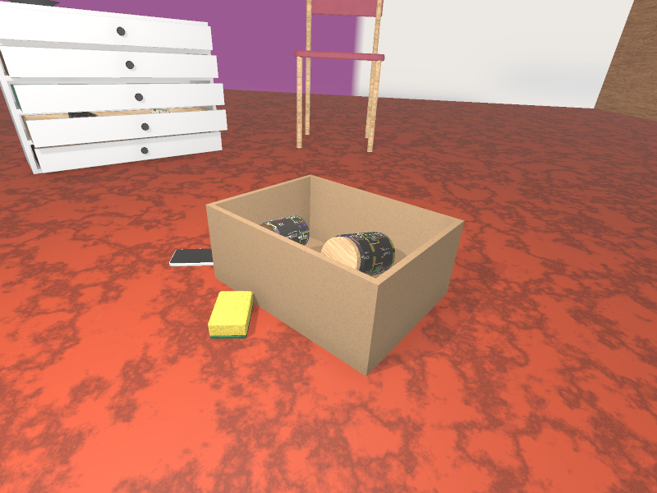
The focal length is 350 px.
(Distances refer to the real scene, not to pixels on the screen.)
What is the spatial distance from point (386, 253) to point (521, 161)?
5.075ft

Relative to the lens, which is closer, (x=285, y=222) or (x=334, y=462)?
(x=334, y=462)

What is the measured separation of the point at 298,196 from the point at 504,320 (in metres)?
0.527

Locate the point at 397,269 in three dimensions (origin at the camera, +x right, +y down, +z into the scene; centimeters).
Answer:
(9.8, 3.3, 50.2)

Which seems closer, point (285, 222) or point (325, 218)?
point (285, 222)

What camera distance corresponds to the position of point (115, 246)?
0.871 m

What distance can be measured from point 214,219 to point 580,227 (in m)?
1.091

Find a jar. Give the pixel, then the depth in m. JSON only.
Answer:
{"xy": [362, 251], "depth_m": 0.604}

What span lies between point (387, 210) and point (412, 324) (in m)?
0.253

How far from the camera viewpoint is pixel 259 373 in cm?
54.2

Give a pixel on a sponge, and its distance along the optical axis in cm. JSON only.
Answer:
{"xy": [231, 315], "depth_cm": 60.9}

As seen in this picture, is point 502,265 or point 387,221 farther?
point 502,265

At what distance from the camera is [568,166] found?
70.56 inches

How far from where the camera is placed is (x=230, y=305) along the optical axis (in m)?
0.634

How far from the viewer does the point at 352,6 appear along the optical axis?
1911mm

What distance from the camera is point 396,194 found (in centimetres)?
130.1

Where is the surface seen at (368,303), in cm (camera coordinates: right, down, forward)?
(5.5, 7.9, 48.9)

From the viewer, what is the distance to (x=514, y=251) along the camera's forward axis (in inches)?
36.86

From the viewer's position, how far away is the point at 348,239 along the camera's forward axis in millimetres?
607
